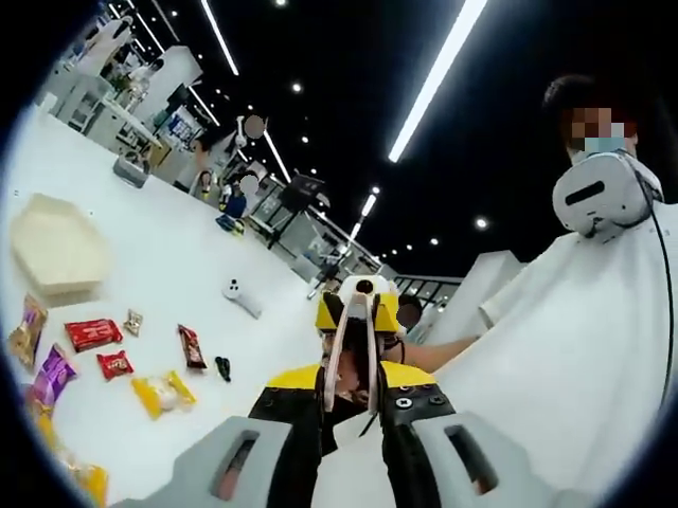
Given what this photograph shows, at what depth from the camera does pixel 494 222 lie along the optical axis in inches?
104.38

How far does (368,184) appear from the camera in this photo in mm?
4293

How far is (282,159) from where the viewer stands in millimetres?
5346

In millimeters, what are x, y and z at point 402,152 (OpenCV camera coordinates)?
(705, -1330, 2482)

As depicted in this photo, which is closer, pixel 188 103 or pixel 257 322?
pixel 257 322

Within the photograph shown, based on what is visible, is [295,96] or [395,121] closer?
[395,121]

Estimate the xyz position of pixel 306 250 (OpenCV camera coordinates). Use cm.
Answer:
(-98.8, -26.4, 574.1)

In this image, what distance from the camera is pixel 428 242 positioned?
14.938 ft

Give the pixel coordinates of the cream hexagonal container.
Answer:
[54,250]

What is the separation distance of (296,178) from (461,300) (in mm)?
2528

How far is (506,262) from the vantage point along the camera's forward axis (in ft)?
7.702

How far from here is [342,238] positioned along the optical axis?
5.795m

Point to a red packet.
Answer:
[93,333]

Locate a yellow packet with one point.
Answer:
[161, 392]

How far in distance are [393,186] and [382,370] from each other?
4.046 meters

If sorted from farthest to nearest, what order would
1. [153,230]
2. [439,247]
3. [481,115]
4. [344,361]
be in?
[439,247] > [481,115] > [153,230] > [344,361]

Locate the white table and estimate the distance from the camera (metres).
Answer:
[170, 264], 0.409 metres

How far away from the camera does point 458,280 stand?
453.1 centimetres

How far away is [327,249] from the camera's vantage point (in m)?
5.744

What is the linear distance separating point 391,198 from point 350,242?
1.824 metres

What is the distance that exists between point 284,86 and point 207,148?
9.054 feet
